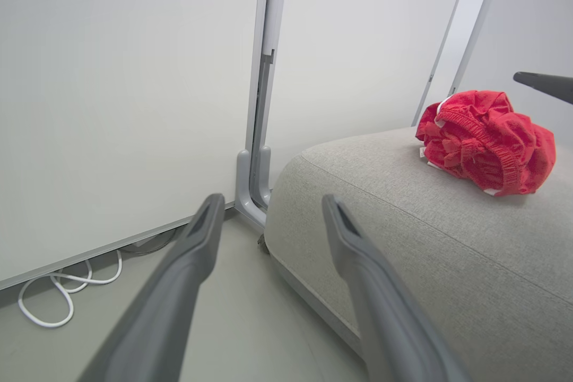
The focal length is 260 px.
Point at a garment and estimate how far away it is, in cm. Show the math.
Position in the image: (488, 146)
Edges: (427, 108), (551, 170)
Span in the image = √((551 − 427)² + (170 − 108)²) = 139 px
Physical span ≈ 19.1 cm
Distance = focal length × physical span ÷ span in the image = 260 × 19.1 ÷ 139 = 35.7 cm
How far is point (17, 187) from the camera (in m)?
0.40
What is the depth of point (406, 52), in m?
1.04
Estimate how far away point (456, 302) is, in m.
0.28
